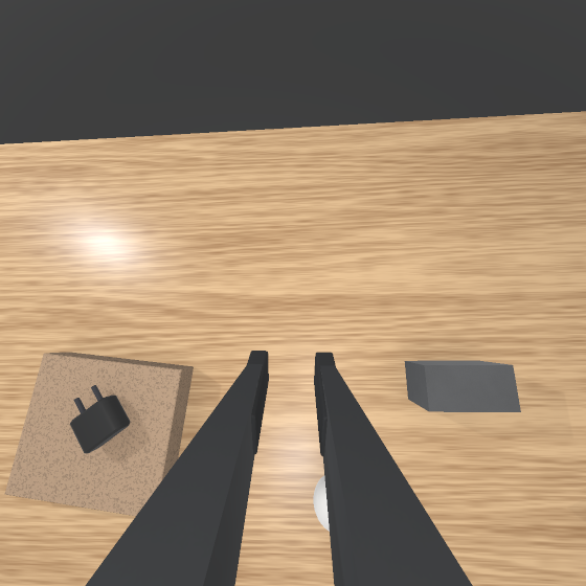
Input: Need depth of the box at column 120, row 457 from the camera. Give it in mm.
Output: 230 millimetres
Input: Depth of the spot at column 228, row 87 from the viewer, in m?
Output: 1.175 metres
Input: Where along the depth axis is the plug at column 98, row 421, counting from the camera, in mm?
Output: 218 millimetres
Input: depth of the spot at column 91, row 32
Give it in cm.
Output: 128.9 centimetres
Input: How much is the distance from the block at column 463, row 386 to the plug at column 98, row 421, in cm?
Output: 32.3 centimetres
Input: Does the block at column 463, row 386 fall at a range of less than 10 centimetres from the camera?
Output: nope
